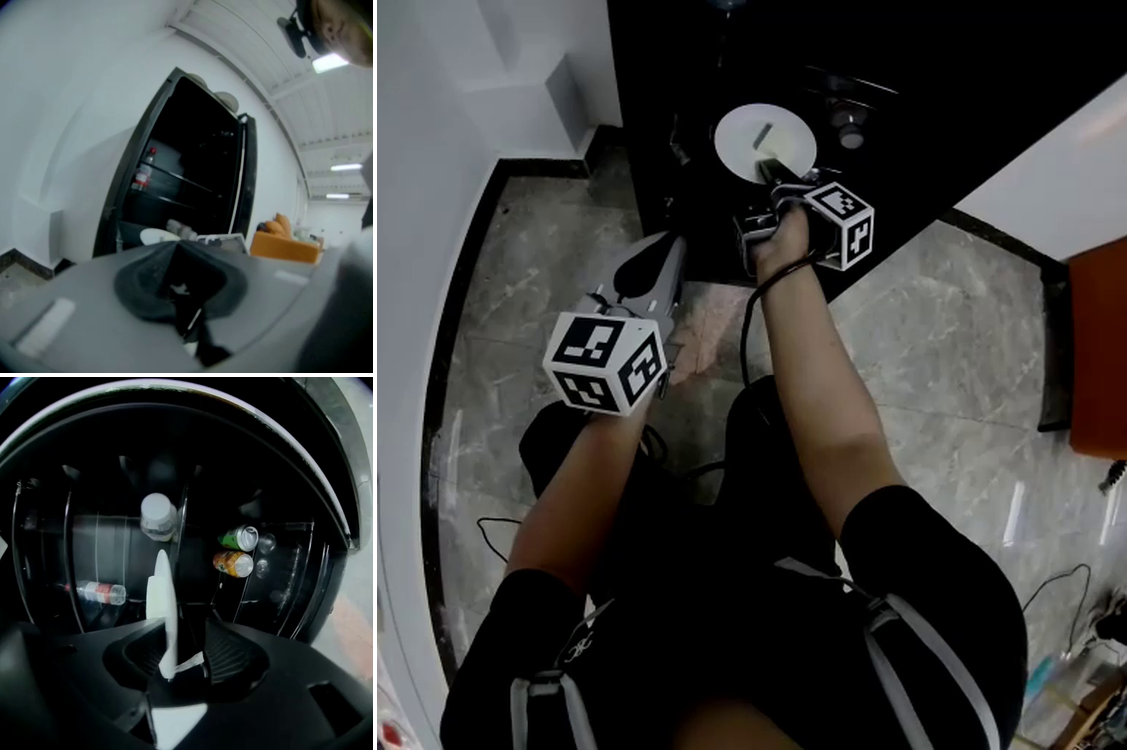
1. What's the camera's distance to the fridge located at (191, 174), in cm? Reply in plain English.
The depth of the fridge located at (191, 174) is 60.5 cm.
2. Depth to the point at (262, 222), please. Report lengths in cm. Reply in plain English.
The camera's distance to the point at (262, 222) comes out to 113.8 cm.
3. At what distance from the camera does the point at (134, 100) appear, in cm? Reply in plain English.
The depth of the point at (134, 100) is 53.8 cm.
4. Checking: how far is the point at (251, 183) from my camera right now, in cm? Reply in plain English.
Seen from the camera, the point at (251, 183) lies at a depth of 35.2 cm.
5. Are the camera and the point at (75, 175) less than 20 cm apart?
no
